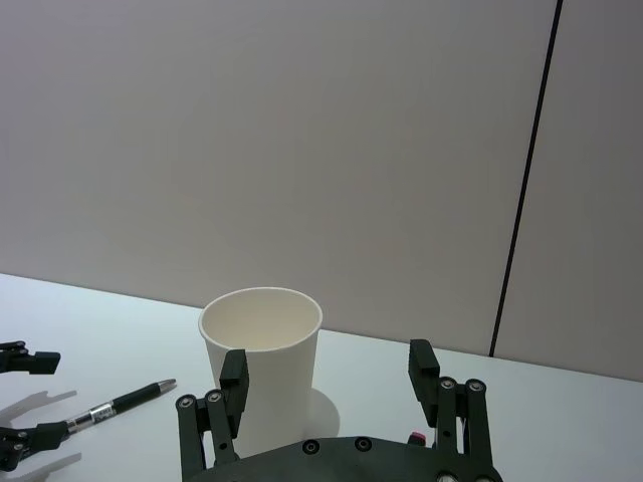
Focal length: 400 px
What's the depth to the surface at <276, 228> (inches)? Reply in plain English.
In camera coordinates, the surface at <276, 228> has a depth of 17.7 in.
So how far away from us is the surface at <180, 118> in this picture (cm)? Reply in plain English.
From the viewpoint of this photo, the surface at <180, 118> is 43.5 cm away.
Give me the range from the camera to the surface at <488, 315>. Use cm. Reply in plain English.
The estimated depth of the surface at <488, 315> from the camera is 41.6 cm.
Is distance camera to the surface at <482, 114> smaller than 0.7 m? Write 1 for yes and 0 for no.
1
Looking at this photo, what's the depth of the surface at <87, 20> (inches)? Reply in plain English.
Seen from the camera, the surface at <87, 20> lies at a depth of 16.7 in.
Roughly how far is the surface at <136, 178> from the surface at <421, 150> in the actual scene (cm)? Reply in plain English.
The distance from the surface at <136, 178> to the surface at <421, 150> is 33.5 cm.
